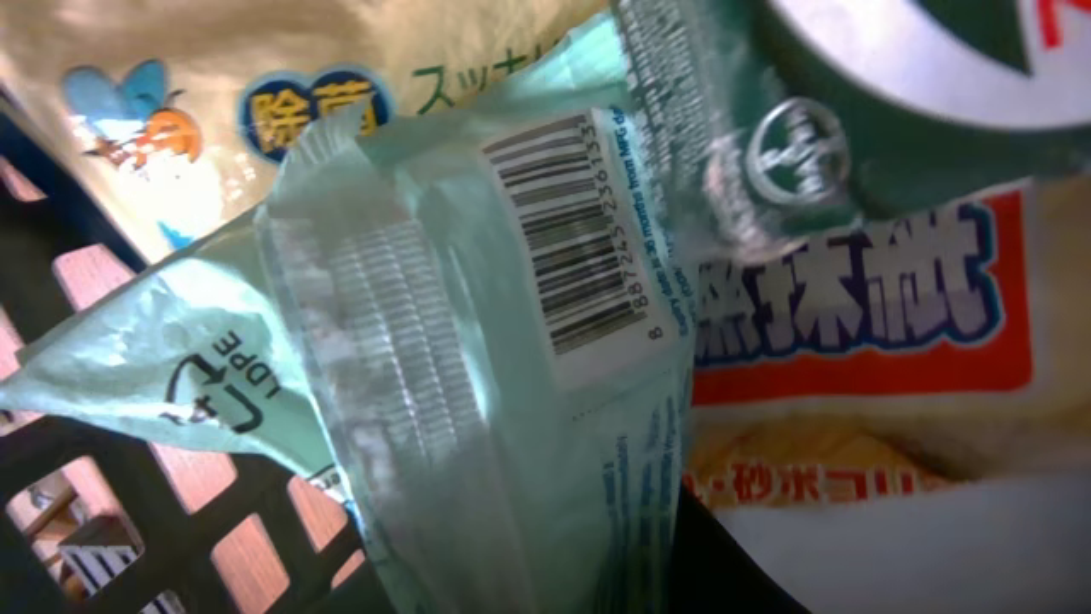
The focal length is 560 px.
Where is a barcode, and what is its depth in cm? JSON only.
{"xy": [548, 162], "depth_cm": 6.6}
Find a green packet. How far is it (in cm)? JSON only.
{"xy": [449, 289], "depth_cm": 6.0}
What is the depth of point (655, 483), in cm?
6.8
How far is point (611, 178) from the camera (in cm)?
6.9
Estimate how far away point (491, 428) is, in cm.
6.1
